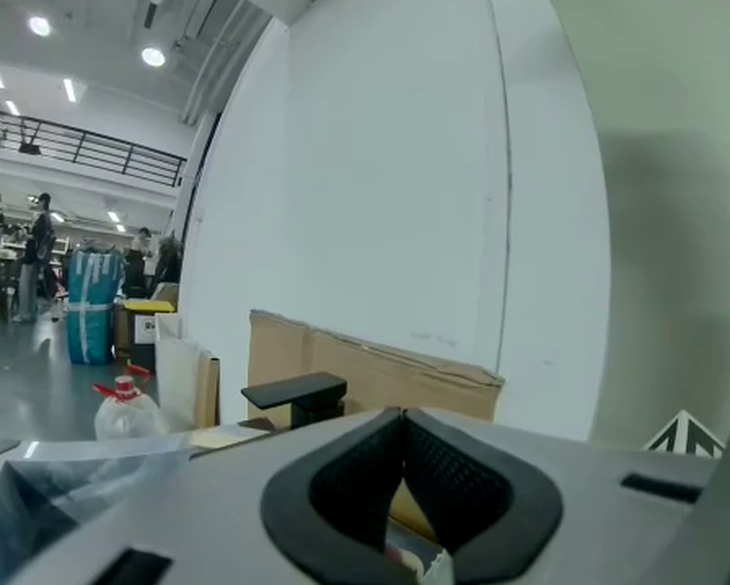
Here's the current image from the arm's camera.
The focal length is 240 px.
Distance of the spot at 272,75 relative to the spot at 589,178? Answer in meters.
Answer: 1.519
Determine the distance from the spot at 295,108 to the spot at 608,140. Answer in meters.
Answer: 0.830
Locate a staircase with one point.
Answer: Not visible
